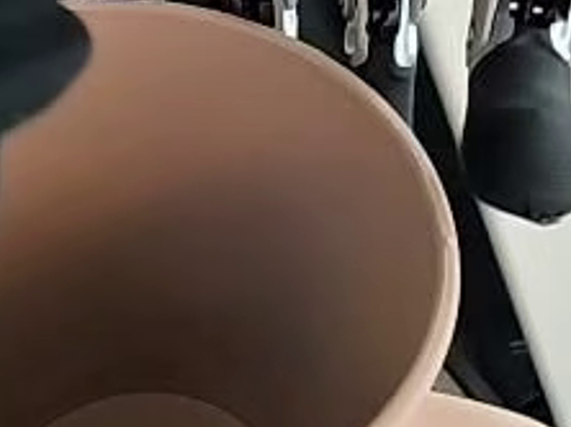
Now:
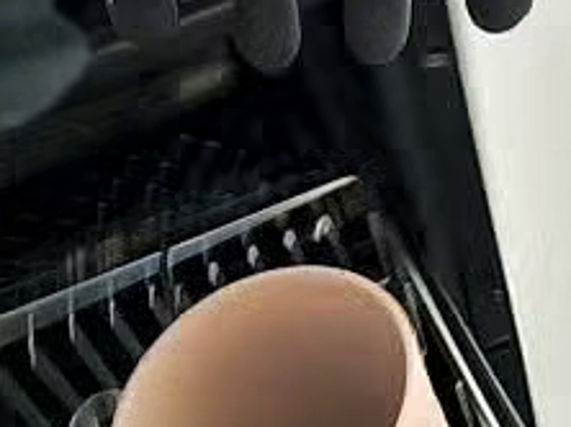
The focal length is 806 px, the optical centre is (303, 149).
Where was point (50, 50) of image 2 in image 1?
on the gripper
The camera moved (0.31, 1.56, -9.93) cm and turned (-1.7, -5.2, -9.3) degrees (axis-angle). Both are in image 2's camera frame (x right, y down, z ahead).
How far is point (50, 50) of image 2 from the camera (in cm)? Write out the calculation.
Same point in image 1: it moves with the camera, so can't triangulate
Estimated depth ≈ 6.1 cm
